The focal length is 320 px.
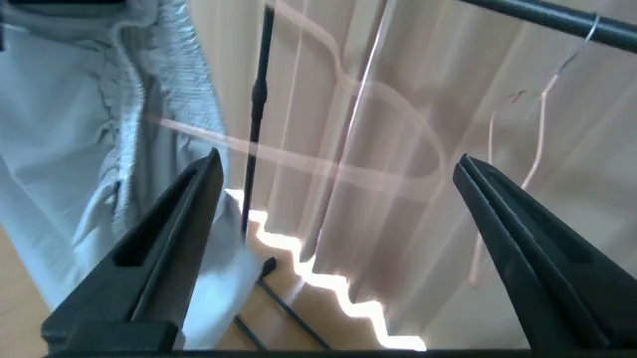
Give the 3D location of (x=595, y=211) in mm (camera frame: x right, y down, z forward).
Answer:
(563, 63, 646)

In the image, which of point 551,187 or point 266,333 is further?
point 266,333

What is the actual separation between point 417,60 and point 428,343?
0.966 metres

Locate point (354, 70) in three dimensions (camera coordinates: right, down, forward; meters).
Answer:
(0.095, -0.269, 0.793)

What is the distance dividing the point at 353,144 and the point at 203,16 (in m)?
0.609

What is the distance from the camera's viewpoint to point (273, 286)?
117.9cm

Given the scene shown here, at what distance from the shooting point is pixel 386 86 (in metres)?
0.768

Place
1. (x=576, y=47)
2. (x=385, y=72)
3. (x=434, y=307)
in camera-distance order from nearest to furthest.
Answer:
(x=576, y=47) → (x=385, y=72) → (x=434, y=307)

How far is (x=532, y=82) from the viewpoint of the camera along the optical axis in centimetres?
60.9

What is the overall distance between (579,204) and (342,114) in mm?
564

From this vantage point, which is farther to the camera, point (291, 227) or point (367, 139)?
point (291, 227)

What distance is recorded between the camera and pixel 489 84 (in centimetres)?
65.2

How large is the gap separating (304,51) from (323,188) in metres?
0.424

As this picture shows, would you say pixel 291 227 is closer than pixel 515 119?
No

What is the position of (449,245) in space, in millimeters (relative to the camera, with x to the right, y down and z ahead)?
(368, 180, 894)

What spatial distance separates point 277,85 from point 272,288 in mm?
707

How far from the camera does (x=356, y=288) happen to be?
4.004 ft

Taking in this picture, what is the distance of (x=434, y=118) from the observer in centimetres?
75.0

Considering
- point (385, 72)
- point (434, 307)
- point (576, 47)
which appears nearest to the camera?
point (576, 47)

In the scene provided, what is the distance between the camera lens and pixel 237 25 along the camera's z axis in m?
0.955

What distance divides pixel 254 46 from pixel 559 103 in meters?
0.782

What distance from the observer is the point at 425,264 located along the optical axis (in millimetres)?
981

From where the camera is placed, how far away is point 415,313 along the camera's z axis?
1108mm
